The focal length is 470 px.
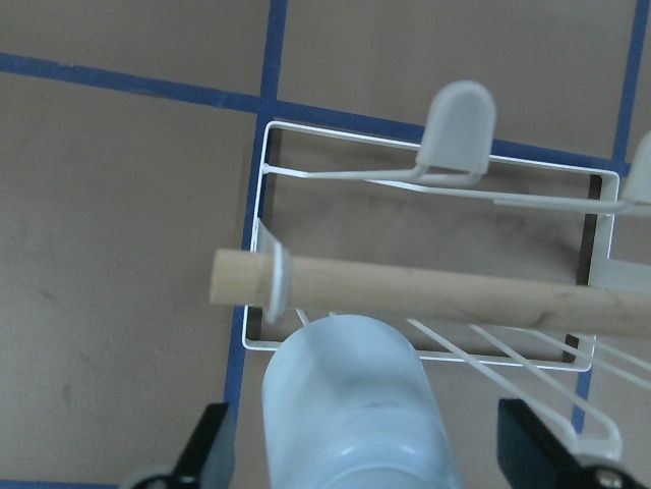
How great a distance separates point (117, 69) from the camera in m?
0.26

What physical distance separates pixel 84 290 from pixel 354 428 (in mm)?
195

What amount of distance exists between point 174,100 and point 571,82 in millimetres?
249

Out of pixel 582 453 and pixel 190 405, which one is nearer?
pixel 582 453

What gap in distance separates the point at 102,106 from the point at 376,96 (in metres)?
0.16

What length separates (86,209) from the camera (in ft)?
0.87

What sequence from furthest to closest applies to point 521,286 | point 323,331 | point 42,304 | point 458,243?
point 458,243 → point 42,304 → point 323,331 → point 521,286

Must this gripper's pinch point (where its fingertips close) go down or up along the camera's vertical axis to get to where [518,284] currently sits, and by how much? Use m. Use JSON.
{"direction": "up", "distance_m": 0.047}

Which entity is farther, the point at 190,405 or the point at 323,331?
the point at 190,405

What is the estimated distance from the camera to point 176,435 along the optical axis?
28.3 cm

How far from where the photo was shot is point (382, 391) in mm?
157

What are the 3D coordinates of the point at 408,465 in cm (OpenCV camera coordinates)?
(2.3, 6.3, 13.6)

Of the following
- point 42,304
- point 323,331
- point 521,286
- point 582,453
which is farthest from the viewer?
point 42,304

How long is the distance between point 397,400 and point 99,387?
198 mm

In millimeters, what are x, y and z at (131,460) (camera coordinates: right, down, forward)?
(-116, 128, 280)

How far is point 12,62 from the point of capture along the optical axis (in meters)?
0.25

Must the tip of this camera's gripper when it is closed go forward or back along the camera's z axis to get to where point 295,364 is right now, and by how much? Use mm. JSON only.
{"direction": "forward", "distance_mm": 28}

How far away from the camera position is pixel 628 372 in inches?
12.99

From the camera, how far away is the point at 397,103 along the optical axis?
0.947 feet

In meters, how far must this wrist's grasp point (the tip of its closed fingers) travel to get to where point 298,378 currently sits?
0.03

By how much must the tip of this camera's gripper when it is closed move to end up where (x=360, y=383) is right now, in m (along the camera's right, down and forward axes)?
(-0.001, -0.010, 0.001)

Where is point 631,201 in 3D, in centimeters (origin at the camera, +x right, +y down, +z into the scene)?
(9.4, -1.3, 14.6)

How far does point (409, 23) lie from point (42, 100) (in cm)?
21.5

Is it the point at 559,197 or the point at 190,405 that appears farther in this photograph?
the point at 559,197

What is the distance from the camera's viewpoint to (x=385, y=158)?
0.29 metres

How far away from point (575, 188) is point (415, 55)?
0.449 ft

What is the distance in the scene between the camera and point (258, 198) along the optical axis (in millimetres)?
278
